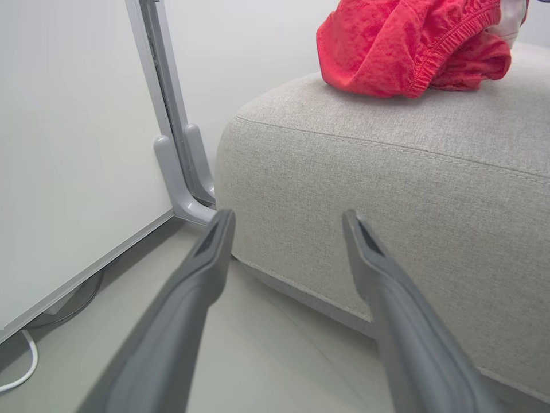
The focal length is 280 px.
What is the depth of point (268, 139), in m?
0.332
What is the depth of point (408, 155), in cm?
25.7
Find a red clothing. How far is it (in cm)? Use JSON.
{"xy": [390, 46], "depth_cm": 26.6}
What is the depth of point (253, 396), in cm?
39.1
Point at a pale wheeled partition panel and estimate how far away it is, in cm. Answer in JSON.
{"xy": [16, 143], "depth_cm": 36.3}
